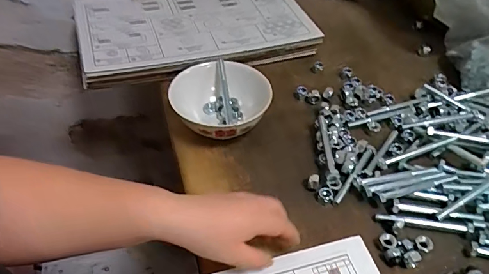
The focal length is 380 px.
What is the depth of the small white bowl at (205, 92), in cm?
51.9
